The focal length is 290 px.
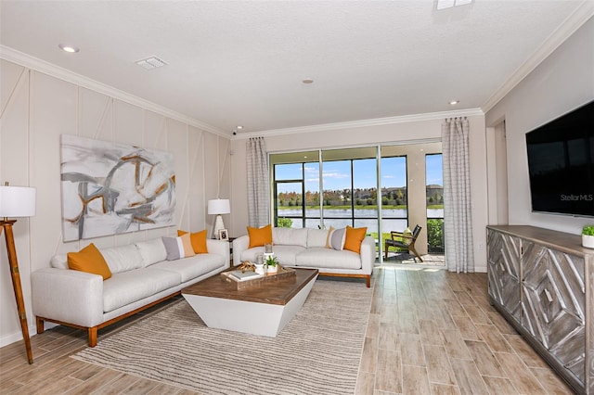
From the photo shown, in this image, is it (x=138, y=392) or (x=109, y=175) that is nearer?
(x=138, y=392)

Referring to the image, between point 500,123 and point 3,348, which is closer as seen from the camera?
point 3,348

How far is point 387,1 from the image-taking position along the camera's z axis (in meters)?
2.13

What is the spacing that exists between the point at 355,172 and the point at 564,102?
348 centimetres

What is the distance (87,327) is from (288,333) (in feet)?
5.97

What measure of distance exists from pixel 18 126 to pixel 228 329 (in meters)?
2.85

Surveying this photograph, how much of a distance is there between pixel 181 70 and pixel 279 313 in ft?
9.08

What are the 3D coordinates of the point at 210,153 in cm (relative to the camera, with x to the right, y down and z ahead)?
(-172, -87, 573)

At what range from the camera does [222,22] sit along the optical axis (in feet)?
7.68

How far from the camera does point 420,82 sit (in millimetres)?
3666

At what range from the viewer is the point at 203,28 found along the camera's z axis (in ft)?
7.91

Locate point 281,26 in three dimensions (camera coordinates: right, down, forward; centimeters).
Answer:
(-13, -143, 241)

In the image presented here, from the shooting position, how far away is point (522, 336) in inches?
104

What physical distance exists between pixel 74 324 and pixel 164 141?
9.30 ft

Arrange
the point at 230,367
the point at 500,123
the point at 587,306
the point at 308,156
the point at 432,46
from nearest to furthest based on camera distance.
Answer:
the point at 587,306, the point at 230,367, the point at 432,46, the point at 500,123, the point at 308,156

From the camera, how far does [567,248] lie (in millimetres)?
1910

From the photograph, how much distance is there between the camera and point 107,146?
11.9ft

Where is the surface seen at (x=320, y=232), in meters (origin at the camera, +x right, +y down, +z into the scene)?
(0.42, 0.62, 5.16)

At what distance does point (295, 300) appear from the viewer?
299 centimetres

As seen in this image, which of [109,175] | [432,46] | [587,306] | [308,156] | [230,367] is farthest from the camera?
[308,156]

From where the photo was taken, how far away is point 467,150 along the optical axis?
16.3 feet

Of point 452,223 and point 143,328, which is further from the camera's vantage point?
point 452,223

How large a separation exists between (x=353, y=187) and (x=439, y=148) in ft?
5.64
